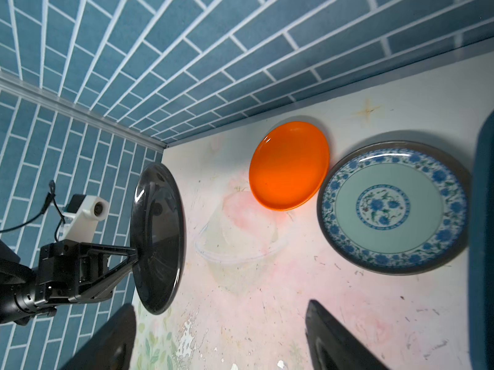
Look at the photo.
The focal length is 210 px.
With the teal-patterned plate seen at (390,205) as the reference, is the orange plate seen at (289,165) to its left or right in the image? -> left
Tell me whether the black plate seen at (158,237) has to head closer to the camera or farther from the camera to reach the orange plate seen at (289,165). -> farther
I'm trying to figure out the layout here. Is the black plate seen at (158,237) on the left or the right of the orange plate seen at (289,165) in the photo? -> left
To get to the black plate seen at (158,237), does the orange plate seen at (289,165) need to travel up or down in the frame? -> down
